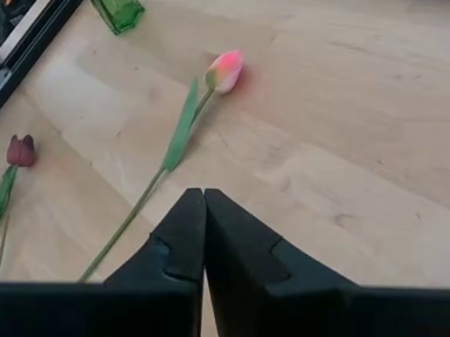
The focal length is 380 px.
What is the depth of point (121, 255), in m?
0.374
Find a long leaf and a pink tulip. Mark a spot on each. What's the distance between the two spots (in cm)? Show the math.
Long leaf: pixel (180, 140), depth ≈ 39.3 cm
Pink tulip: pixel (223, 71), depth ≈ 37.9 cm
Difference in the image plane ≈ 8.1 cm
Depth difference = 39.3 − 37.9 = 1.4 cm
Distance = √(difference in the image plane² + depth difference²) = √(8.1² + 1.4²) = 8.2 cm
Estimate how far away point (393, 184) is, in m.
0.268
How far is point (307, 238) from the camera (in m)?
0.284
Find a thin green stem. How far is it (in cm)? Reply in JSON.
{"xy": [91, 269], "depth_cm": 38.8}
